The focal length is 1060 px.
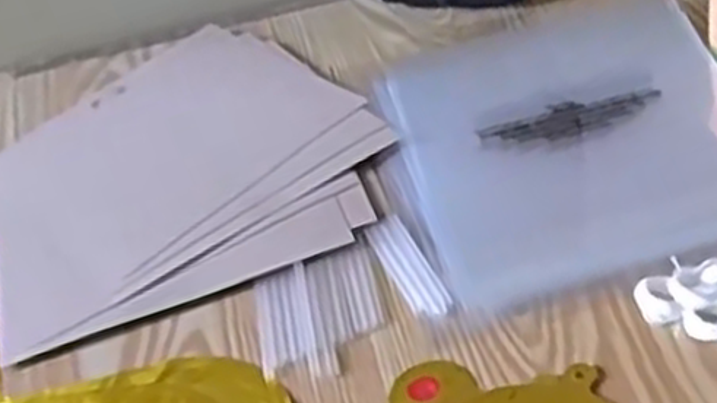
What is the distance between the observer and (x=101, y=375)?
570 mm

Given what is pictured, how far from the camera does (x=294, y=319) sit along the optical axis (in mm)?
569

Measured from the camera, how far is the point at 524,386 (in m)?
0.501

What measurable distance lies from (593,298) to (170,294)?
0.234 metres

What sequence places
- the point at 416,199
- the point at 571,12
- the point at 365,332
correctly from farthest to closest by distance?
the point at 571,12 → the point at 416,199 → the point at 365,332

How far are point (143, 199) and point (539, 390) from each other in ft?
0.964

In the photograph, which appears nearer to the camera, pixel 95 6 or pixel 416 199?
pixel 416 199

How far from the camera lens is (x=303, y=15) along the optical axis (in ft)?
2.644

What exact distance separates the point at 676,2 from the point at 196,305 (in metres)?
0.378

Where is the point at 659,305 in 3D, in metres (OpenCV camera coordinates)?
(0.149, 0.052, 0.512)

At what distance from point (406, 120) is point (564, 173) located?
0.376 ft

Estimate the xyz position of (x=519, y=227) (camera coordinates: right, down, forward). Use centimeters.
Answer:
(9.1, 1.5, 59.2)

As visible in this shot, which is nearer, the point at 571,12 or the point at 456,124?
the point at 456,124

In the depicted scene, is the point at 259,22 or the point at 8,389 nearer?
the point at 8,389

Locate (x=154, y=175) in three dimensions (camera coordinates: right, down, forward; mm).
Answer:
(-126, -16, 687)

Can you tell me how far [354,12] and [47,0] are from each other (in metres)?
0.215

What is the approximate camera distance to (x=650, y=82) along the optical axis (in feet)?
2.138

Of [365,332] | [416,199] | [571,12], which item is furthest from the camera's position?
[571,12]

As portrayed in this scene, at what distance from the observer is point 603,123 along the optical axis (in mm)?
631

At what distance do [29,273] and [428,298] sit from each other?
239 mm

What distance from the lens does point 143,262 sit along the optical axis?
0.632 m

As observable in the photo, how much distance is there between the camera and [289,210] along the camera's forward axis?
635 mm

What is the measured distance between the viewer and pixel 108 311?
0.609m
